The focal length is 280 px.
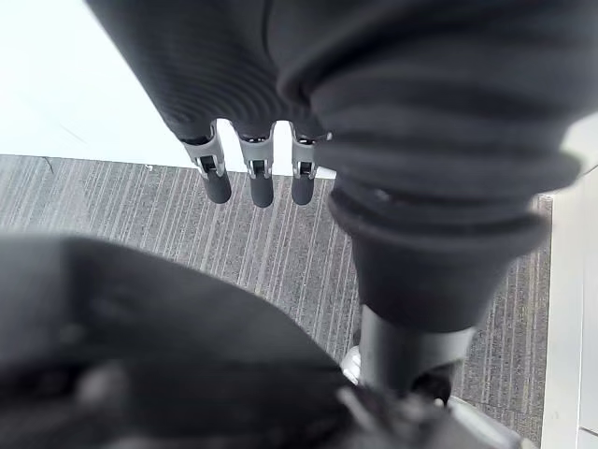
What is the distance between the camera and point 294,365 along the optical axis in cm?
9.4

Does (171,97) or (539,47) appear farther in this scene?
(171,97)

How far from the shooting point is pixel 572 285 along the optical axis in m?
0.463

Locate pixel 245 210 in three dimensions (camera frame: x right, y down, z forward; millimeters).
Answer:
(-152, -52, 681)

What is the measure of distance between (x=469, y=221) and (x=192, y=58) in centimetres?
7.6

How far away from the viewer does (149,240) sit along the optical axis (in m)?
0.718

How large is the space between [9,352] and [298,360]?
0.306 ft

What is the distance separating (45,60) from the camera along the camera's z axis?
1.427 feet

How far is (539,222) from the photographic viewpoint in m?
0.073

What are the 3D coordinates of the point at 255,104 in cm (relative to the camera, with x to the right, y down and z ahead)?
(-1.6, -3.8, 8.4)

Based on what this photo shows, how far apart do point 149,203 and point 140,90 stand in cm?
35.2

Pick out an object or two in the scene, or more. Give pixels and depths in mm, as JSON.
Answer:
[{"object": "striped floor", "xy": [188, 234], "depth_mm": 699}]

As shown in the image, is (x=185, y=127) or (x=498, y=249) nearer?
(x=498, y=249)

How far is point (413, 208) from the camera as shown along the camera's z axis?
67 mm

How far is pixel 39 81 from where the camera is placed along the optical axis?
0.501m

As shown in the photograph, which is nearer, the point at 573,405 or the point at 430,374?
the point at 430,374

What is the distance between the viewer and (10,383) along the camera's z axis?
0.268 ft

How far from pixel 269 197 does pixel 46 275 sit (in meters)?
0.113
